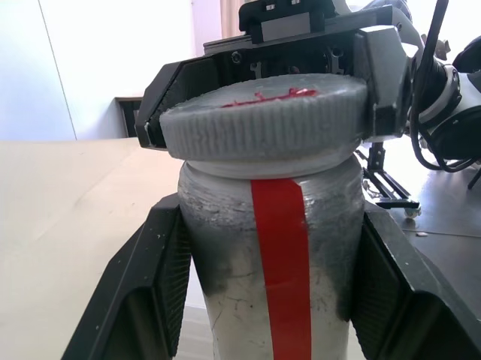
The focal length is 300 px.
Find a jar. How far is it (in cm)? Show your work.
Position in the image: (270, 285)
Edges: (183, 217), (362, 217)
Apparent size = 362 - 183 = 179 px
Actual size ~ 4.3 cm
Distance from the camera = focal length * actual size / apparent size = 300 * 4.3 / 179 = 7.2 cm
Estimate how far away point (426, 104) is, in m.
0.265
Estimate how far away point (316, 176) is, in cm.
6.1
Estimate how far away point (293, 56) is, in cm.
12.0
